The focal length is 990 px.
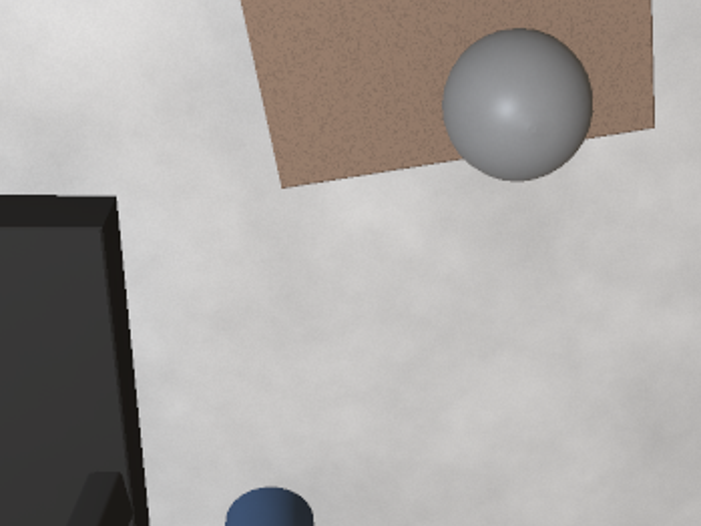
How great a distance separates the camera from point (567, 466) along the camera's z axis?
16.90 inches

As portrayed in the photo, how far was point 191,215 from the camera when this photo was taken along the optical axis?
37.2 centimetres

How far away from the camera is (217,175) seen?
366 millimetres

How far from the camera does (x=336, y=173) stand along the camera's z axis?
1.022ft

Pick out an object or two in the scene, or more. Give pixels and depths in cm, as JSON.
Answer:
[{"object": "ball", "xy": [517, 105], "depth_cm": 26.1}]

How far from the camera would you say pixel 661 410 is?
419 mm

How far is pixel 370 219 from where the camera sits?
375mm

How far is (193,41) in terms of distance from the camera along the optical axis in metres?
0.345
